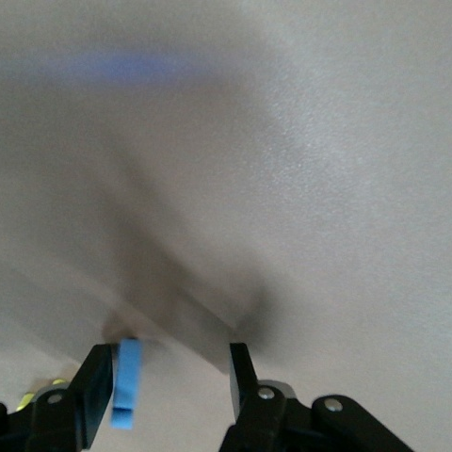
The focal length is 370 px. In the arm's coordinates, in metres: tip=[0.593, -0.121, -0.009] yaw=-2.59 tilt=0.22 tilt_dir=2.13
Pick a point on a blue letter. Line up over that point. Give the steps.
Blue letter: at (126, 381)
Spot straight below the gripper: (170, 360)
Offset right in the picture ≈ -0.017 m
Offset up in the picture ≈ 0.006 m (as if seen from straight overhead; perspective puts the point's pixel below the landing spot)
Picture right, in the arm's axes = (cos(yaw), sin(yaw)) = (cos(-2.59), sin(-2.59)) = (-0.852, -0.524)
Picture up, in the arm's axes = (-sin(yaw), cos(yaw)) = (0.524, -0.852)
Move = offset right × picture right + offset up × picture up = -0.017 × (-0.852, -0.524) + 0.006 × (0.524, -0.852) = (0.018, 0.004) m
Goal = tip + move = (0.593, -0.121) + (0.018, 0.004) = (0.611, -0.117) m
Distance to move = √(0.018² + 0.004²) = 0.018 m
Lined up to begin with (within 0.02 m)? 0.018 < 0.02, so yes
